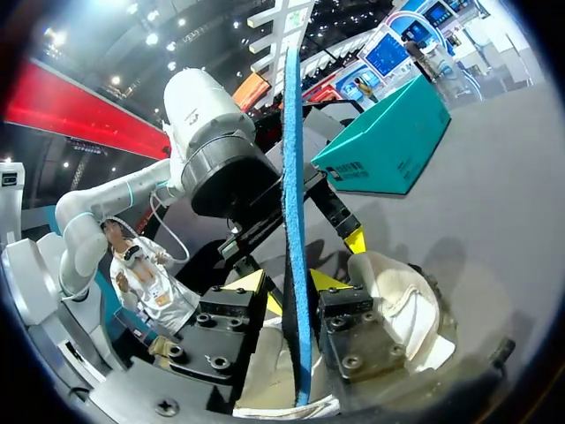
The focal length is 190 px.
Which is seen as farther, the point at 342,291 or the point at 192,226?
the point at 192,226

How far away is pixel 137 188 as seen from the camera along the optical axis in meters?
0.456

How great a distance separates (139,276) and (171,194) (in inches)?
31.52

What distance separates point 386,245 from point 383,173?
0.141m

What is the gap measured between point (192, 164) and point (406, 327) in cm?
17.3

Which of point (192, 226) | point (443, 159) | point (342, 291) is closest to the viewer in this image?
point (342, 291)

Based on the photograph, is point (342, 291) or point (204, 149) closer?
point (342, 291)

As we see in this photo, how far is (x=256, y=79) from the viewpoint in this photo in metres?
6.160

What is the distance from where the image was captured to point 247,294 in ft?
0.269

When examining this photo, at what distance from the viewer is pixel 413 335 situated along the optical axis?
0.069 meters

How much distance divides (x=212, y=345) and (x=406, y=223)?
11.49 inches

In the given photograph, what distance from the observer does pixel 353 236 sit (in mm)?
153

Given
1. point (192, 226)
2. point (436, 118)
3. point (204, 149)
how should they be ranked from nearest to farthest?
point (204, 149)
point (436, 118)
point (192, 226)

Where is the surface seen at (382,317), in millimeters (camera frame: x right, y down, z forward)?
(52, 62, 78)

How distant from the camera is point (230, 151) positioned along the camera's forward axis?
122 mm

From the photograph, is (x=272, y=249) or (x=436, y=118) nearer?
(x=436, y=118)

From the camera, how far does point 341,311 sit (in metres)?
0.071

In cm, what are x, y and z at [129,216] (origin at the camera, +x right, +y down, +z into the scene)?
(-482.8, 39.6, 424.1)

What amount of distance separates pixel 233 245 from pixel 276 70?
825.6 centimetres

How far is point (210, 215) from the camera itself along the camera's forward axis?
0.484ft

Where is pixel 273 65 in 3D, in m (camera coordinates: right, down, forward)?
(-0.554, -5.689, 6.186)

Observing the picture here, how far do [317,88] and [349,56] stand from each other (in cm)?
253.6

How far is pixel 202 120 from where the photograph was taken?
0.177 metres
